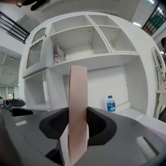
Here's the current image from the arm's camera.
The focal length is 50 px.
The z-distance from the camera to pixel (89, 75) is 53 centimeters.
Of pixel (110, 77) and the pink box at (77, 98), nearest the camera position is the pink box at (77, 98).
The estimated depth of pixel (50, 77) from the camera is 28 centimeters.
